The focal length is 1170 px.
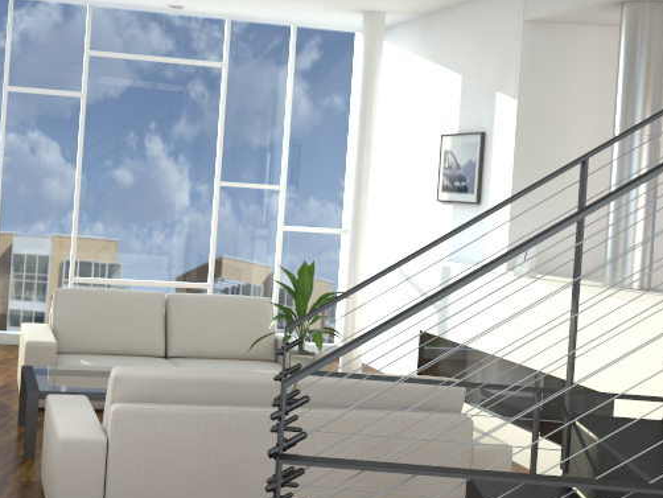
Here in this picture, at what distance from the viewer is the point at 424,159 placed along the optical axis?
25.0 ft

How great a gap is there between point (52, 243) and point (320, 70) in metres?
2.34

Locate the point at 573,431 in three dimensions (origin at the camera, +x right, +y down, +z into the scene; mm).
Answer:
(607, 457, 3048)

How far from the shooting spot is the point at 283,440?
218 cm

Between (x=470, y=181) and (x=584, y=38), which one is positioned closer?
(x=584, y=38)

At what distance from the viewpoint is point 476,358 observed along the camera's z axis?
6107mm

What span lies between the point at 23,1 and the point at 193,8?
3.93ft

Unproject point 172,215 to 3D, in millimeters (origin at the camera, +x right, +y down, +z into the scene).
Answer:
(-1146, -237, 8372)

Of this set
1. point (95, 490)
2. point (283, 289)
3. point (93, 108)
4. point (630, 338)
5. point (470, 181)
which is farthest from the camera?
point (283, 289)

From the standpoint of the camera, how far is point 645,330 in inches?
184

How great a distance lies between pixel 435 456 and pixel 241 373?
74cm

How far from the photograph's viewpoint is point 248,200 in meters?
8.54

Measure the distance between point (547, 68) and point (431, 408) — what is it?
2.80 metres

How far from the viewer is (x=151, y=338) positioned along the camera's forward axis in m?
6.50

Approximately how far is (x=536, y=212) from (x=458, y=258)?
728 millimetres

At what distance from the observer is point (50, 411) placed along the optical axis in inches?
166

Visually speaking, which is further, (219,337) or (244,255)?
(244,255)

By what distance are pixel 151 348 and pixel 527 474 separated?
178 inches

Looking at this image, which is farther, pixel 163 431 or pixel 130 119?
pixel 130 119

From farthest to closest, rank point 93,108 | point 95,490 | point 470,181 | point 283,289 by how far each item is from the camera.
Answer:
point 283,289, point 93,108, point 470,181, point 95,490

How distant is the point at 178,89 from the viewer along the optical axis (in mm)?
8327

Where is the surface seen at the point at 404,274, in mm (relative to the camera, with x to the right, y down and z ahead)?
(429, 146, 7012)

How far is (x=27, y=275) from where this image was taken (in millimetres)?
8074
